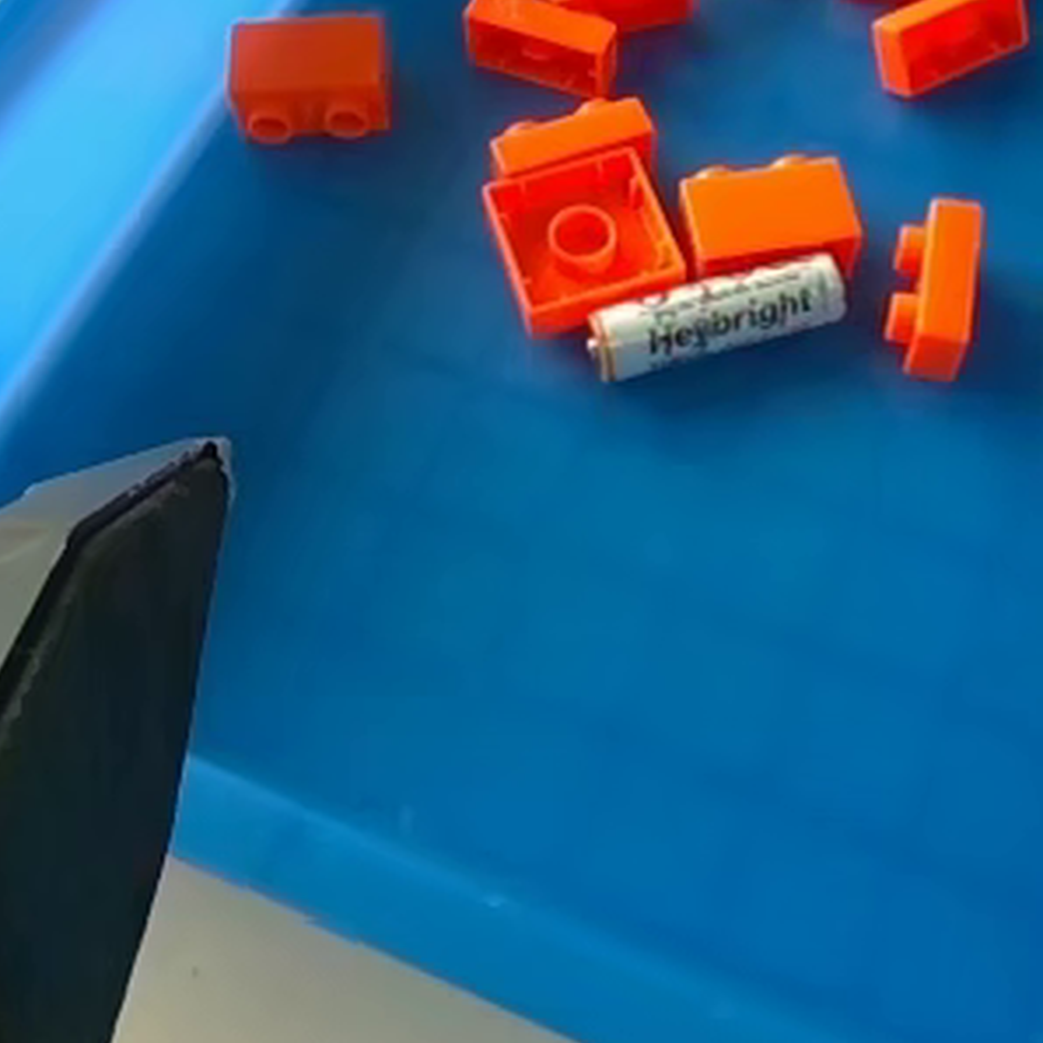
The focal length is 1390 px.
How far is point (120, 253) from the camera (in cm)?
26.0
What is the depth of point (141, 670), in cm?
8.4
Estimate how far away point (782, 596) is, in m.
0.230
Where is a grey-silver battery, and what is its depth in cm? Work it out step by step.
Position in the image: (747, 309)
Edge pixels: (589, 350), (842, 281)
Size in the image = √((842 - 589)² + (350 - 281)²) = 262 px
Real size ≈ 4.6 cm
Distance = focal length · real size / size in the image = 1390 · 4.6 / 262 = 24.4 cm
